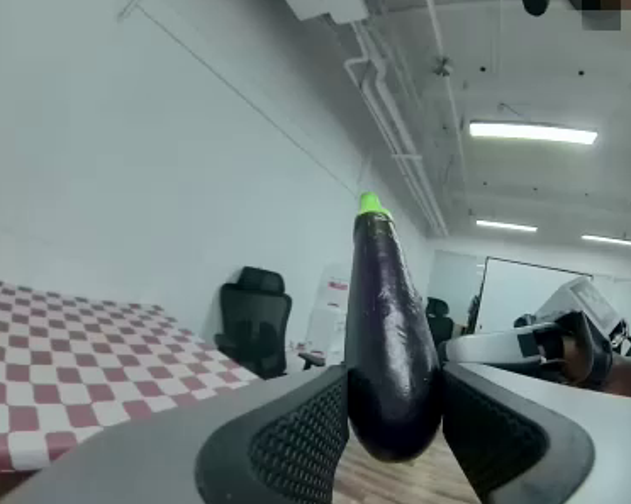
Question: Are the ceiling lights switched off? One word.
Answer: No

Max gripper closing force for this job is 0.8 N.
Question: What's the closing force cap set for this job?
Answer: The closing force is capped at 0.8 N.

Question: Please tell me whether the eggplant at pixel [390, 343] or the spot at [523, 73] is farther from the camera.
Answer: The spot at [523, 73].

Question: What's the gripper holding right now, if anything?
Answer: The gripper is holding a dark purple eggplant with a bright green tip.

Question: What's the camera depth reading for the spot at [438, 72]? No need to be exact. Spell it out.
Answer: Five feet.

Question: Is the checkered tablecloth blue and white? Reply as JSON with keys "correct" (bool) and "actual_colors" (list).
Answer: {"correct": false, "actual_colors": ["red", "white"]}

